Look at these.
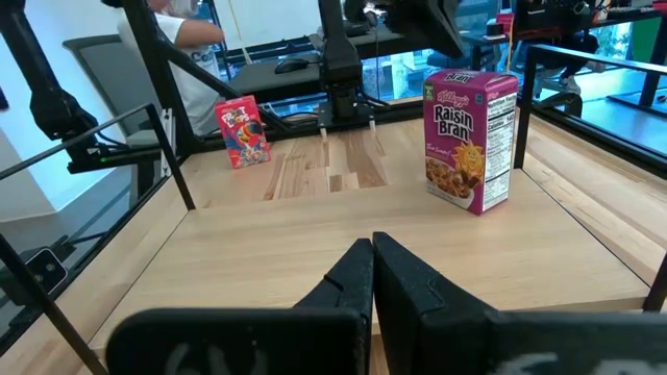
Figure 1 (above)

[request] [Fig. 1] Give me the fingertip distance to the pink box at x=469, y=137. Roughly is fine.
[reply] 233mm
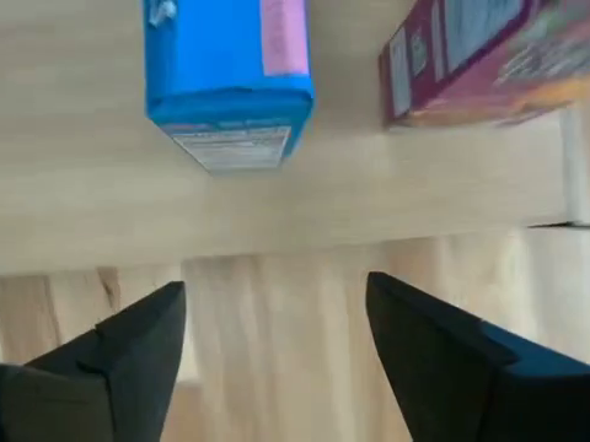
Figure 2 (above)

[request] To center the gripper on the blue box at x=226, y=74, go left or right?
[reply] left
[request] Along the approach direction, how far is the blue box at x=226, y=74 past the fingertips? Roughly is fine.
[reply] 9mm
